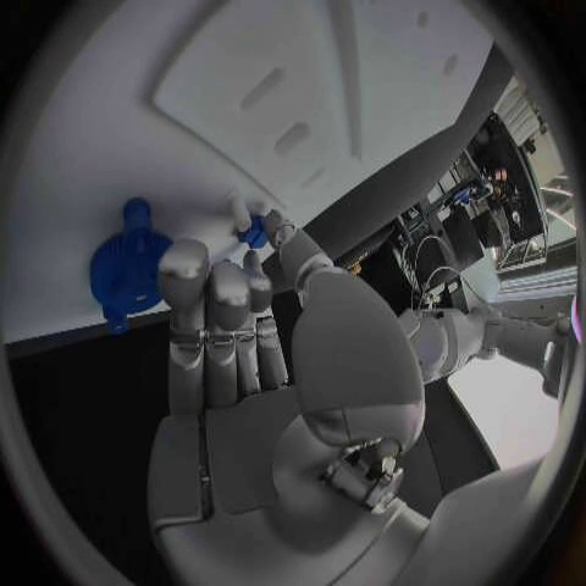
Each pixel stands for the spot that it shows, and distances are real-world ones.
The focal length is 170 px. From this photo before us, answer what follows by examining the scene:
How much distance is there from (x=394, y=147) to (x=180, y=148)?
16.9cm

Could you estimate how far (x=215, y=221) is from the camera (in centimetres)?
10.0

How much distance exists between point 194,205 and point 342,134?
9.3 centimetres

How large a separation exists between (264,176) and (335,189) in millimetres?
88

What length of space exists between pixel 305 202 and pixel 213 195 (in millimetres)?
81

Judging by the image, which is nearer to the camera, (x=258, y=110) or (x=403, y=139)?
(x=258, y=110)

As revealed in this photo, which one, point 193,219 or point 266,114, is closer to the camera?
point 266,114

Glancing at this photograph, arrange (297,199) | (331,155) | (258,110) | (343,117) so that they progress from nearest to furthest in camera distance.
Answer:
(258,110) → (343,117) → (331,155) → (297,199)

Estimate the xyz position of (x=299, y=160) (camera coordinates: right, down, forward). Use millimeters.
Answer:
(7, -61, 83)

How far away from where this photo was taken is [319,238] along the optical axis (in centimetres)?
27.0

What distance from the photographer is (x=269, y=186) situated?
90 millimetres

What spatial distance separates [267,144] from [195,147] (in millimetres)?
32

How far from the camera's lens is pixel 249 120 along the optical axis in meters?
0.050

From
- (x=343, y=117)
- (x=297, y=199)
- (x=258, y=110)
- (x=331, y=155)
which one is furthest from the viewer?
(x=297, y=199)

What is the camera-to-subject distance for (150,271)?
0.240ft

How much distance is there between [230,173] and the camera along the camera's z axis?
0.075 m

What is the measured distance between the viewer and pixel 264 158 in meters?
0.070

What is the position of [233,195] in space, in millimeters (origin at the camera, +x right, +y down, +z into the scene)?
(-33, -47, 90)

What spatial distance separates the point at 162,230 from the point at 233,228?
2.10 inches

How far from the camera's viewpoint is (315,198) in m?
0.137

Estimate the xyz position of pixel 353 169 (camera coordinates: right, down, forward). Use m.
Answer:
(0.057, -0.085, 0.121)

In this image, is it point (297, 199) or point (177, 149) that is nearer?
point (177, 149)

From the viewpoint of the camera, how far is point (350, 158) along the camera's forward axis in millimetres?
105
